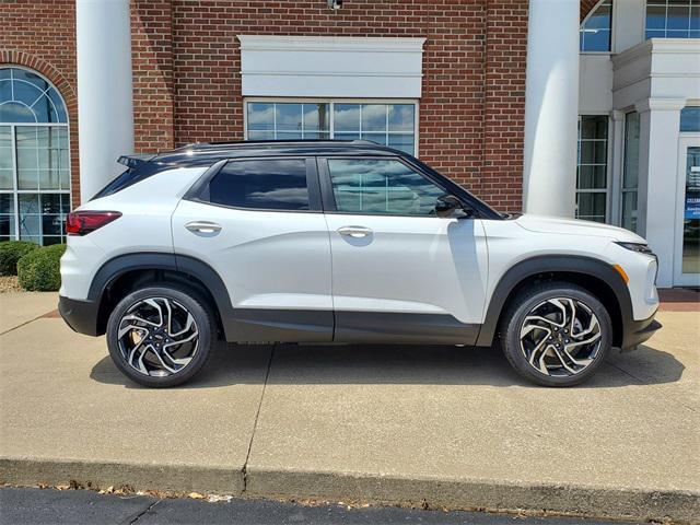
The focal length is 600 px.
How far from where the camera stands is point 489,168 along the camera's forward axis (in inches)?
330

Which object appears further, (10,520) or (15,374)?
(15,374)

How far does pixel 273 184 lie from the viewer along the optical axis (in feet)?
15.1

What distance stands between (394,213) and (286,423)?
67.2 inches

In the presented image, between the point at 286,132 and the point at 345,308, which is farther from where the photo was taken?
the point at 286,132

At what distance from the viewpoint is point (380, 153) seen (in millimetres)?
4637

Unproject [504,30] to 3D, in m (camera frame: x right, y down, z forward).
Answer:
(2.11, -3.17, 8.25)

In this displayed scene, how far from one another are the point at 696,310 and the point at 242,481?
642 cm

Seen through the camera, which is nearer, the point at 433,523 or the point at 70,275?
the point at 433,523

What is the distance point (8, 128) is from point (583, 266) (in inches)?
363

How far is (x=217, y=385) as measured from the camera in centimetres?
468

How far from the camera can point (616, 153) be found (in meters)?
9.56

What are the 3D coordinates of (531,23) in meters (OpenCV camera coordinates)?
(2.27, -3.00, 7.58)

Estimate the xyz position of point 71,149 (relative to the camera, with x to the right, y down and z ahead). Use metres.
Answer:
(-4.41, -1.79, 9.57)

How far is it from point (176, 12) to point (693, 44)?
714 centimetres

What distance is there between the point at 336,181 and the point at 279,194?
444 mm

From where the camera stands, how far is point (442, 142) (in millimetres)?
8508

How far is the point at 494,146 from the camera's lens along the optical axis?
27.4 ft

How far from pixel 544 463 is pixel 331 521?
4.10 feet

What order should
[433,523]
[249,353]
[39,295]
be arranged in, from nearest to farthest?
1. [433,523]
2. [249,353]
3. [39,295]

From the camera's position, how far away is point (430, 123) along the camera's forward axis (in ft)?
27.8

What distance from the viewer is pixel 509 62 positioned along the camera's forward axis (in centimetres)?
827

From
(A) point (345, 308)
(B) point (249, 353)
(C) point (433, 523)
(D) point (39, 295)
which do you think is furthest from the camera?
(D) point (39, 295)
